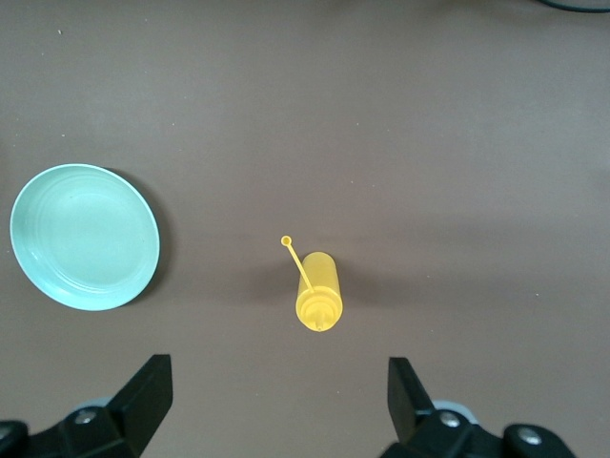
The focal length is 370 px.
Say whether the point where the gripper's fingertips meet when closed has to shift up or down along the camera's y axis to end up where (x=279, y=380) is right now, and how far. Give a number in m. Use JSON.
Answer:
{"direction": "down", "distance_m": 0.161}

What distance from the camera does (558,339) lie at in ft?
1.700

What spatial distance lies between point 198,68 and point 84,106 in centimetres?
15.9

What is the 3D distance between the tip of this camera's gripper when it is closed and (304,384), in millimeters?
414

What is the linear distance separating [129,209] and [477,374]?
1.775ft

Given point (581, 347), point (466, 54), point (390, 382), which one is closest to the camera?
point (390, 382)

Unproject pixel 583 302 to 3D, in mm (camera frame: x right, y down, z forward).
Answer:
(384, 101, 507)

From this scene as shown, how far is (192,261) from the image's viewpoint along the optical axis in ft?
1.675

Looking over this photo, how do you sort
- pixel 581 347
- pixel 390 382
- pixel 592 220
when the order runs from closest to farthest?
pixel 390 382
pixel 592 220
pixel 581 347

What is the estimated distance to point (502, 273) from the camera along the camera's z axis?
1.641 feet

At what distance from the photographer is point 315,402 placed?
0.549 m

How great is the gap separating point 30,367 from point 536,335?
74.5cm

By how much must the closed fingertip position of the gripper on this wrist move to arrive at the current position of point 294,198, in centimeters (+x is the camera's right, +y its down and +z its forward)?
(-0.7, -10.1, 32.6)

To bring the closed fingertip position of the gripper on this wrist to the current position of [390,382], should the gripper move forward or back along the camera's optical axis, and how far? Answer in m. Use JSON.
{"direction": "back", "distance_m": 0.020}

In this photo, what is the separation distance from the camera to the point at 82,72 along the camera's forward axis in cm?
46.6

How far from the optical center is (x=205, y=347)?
536 millimetres

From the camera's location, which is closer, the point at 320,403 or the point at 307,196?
the point at 307,196

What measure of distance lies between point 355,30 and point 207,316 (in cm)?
42.7

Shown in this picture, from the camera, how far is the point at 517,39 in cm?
44.6

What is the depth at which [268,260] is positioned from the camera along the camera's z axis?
19.96 inches

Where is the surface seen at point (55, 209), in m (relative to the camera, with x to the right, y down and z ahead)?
(-0.339, -0.028, 0.493)

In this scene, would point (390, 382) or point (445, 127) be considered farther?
point (445, 127)

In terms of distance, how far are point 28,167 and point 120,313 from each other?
0.233m

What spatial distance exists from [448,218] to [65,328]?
22.34 inches

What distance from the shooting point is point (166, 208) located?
0.497 meters

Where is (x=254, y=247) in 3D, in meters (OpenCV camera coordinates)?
(-0.073, 0.023, 0.504)

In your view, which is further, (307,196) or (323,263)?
(307,196)
